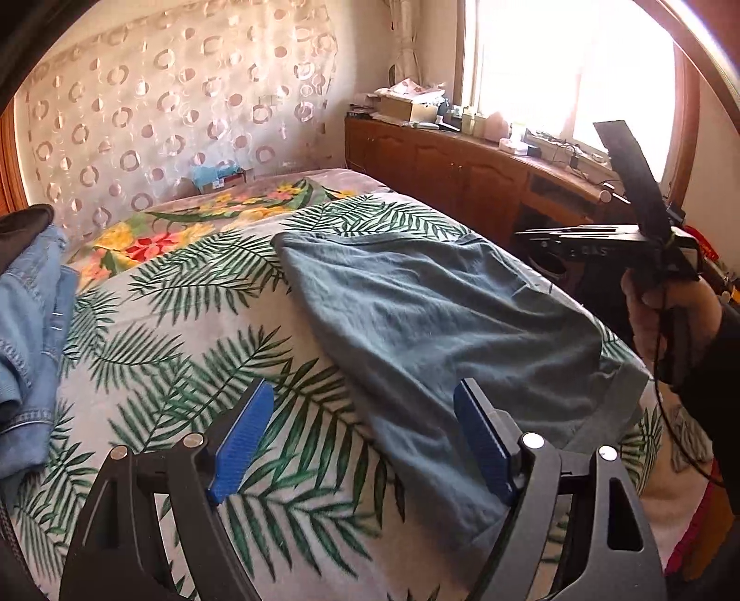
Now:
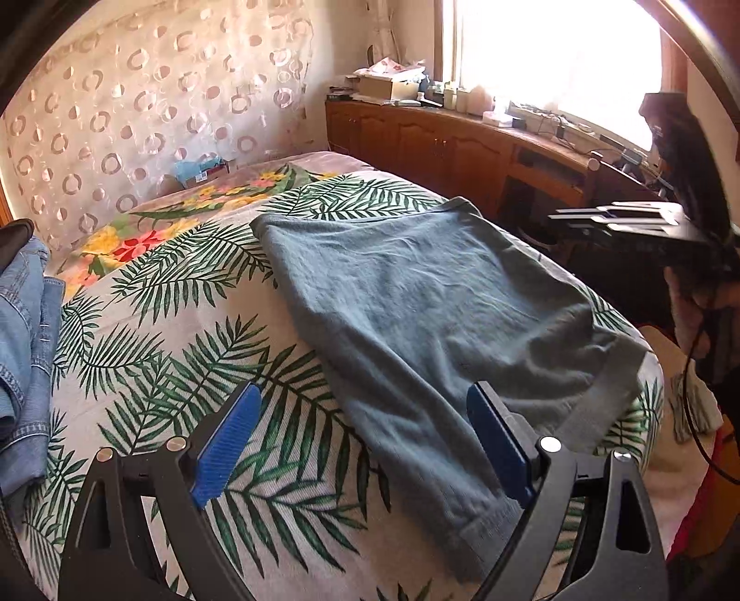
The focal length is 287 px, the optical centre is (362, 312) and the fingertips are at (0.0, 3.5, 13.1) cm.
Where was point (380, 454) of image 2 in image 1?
[399, 466]
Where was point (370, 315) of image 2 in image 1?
[386, 336]
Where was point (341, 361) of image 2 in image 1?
[361, 377]
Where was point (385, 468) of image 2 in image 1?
[403, 479]
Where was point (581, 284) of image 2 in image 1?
[589, 314]
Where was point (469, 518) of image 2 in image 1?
[480, 528]
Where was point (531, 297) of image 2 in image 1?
[540, 325]
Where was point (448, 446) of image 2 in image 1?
[463, 461]
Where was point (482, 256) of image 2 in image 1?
[495, 283]
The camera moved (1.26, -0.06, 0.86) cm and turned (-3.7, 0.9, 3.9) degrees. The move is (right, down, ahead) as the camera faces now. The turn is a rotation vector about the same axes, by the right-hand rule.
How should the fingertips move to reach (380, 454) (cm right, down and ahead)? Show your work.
Same point in image 1: (399, 466)
Lens distortion: too large to triangulate
Depth by eye ~ 12.3 cm
Right of the camera ~ 0.8 cm
Down from the camera ~ 6.6 cm
From the fingertips = (right, down, depth) - fingertips = (0.8, 6.6, 12.3) - (0.0, 3.5, 13.1) = (0.8, 3.1, -0.8) cm
Between the fingers? no
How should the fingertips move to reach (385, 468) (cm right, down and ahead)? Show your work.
Same point in image 1: (403, 479)
Lens distortion: too large to triangulate
Depth by eye ~ 12.1 cm
Right of the camera ~ 1.1 cm
Down from the camera ~ 7.3 cm
From the fingertips = (right, down, depth) - fingertips = (1.1, 7.3, 12.1) - (0.0, 3.5, 13.1) = (1.1, 3.8, -1.0) cm
Between the fingers? no
